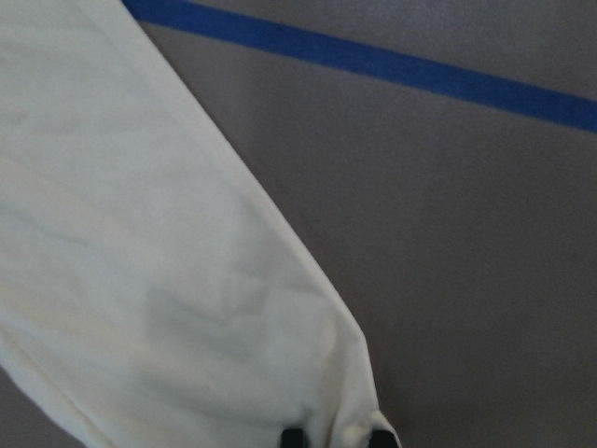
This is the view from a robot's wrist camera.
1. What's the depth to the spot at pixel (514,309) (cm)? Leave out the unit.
14.6
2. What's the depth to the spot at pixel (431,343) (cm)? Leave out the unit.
14.8
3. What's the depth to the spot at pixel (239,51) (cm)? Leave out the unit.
14.7
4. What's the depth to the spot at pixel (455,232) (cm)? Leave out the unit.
14.6
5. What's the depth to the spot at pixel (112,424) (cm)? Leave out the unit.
15.5
